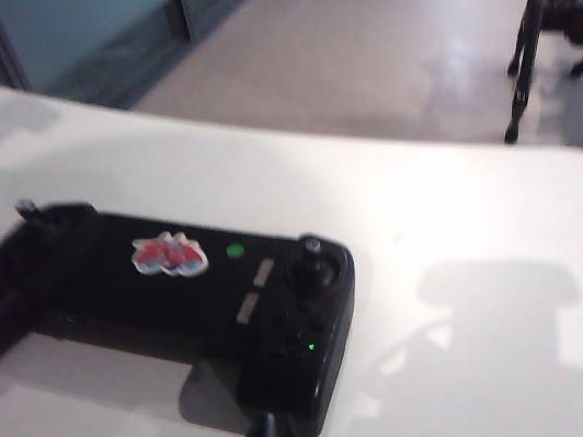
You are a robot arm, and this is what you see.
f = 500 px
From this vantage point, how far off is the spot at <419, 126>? 1.77m
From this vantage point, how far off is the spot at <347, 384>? 0.26m
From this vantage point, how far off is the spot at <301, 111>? 1.92m
